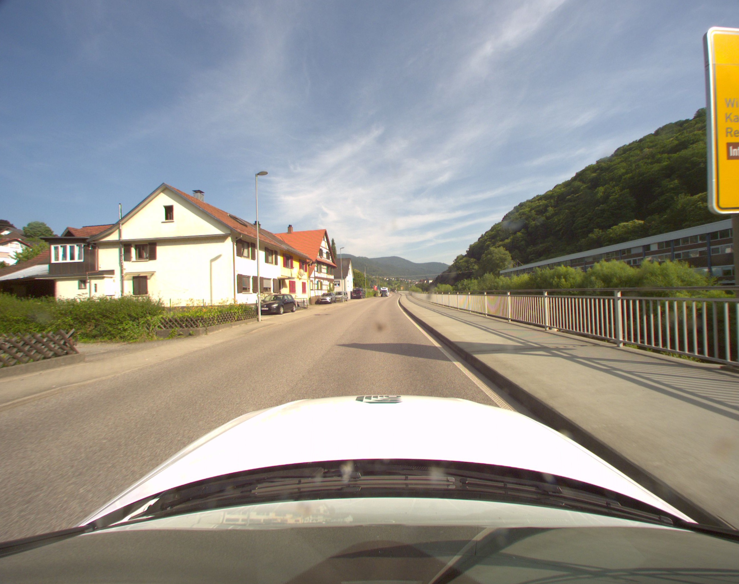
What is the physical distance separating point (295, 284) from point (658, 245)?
72683 millimetres

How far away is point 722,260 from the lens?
45.8 m

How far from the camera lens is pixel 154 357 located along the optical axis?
690 centimetres

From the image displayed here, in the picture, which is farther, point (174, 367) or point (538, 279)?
point (538, 279)

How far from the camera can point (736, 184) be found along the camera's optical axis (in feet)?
12.4

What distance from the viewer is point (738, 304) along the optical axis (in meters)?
25.9

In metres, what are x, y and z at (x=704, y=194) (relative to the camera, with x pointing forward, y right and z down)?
(3.83, 4.56, -1.31)

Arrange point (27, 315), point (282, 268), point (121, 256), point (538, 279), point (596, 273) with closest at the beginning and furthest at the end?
point (27, 315), point (121, 256), point (282, 268), point (596, 273), point (538, 279)

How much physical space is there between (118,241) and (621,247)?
294 ft

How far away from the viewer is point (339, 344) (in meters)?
8.41

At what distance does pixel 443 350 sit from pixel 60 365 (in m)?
8.41

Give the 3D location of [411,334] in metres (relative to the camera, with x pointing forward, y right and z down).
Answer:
(10.06, 1.33, 1.57)

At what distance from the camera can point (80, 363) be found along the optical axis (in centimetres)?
613

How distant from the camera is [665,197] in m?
4.10

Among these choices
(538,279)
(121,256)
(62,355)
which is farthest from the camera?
(538,279)

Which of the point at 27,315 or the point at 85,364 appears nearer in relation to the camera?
the point at 85,364

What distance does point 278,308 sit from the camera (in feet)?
62.6

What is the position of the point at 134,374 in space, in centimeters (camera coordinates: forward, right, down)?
(549, -476, 164)

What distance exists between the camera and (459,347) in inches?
265

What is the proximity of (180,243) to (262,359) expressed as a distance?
17036mm

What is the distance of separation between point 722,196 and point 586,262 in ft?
303

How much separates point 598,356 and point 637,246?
78799 millimetres

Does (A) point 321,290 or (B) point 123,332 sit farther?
(A) point 321,290
